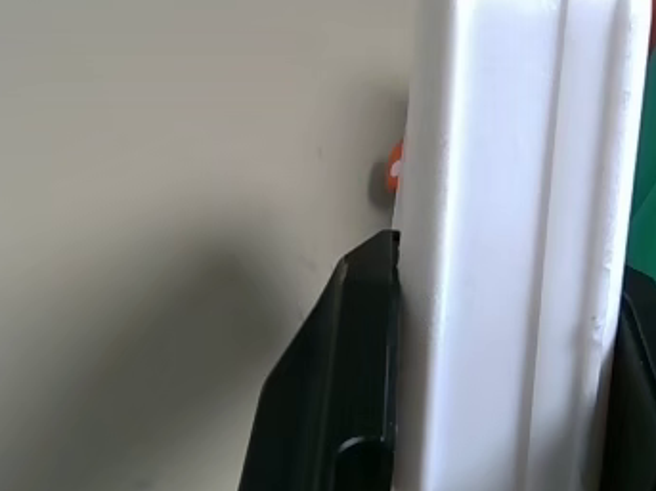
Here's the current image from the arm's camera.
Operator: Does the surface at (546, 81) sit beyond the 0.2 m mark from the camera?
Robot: No
